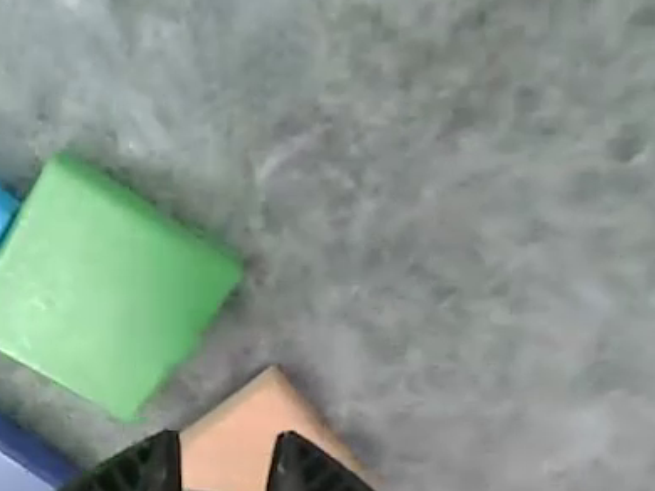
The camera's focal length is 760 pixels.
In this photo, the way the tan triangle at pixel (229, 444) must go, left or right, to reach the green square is left.
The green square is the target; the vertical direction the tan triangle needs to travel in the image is up.
